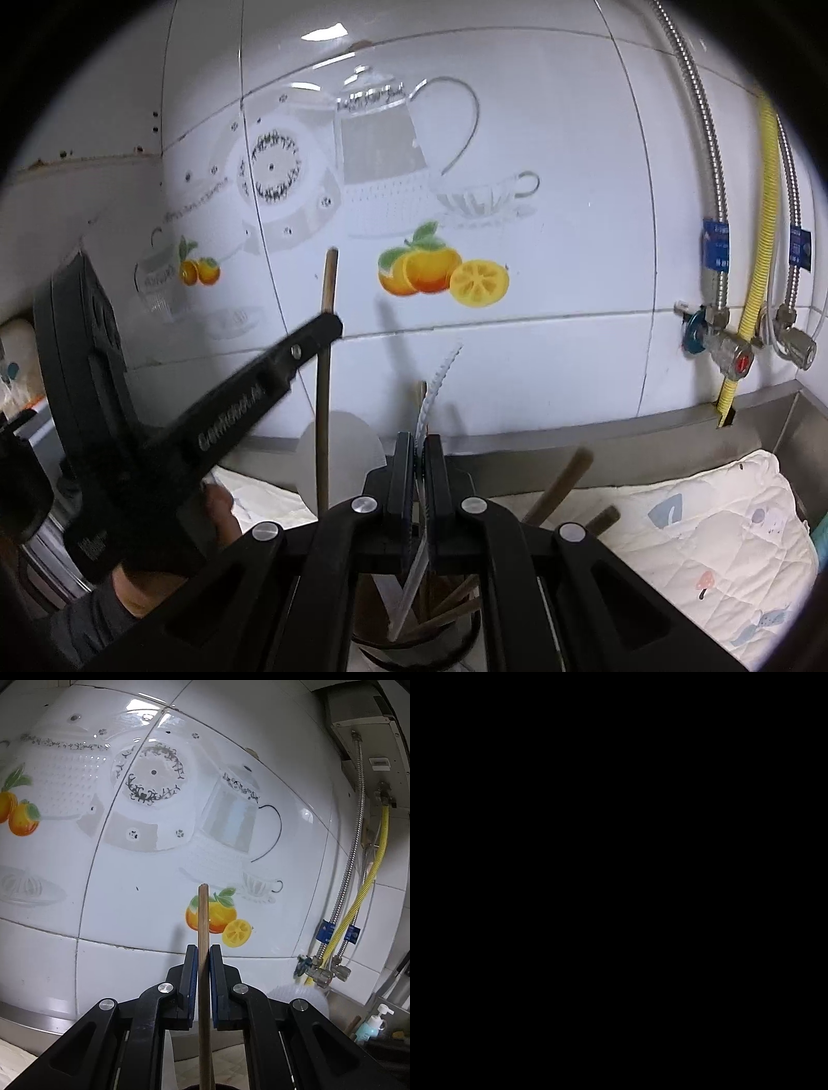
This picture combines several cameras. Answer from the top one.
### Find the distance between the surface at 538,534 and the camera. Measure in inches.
2.6 inches

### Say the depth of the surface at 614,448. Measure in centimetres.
24.9 centimetres

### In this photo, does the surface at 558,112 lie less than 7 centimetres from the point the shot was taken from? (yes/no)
no

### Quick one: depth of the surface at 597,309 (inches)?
8.9 inches

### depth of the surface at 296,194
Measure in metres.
0.222 metres

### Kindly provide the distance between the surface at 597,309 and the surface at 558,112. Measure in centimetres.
16.2 centimetres

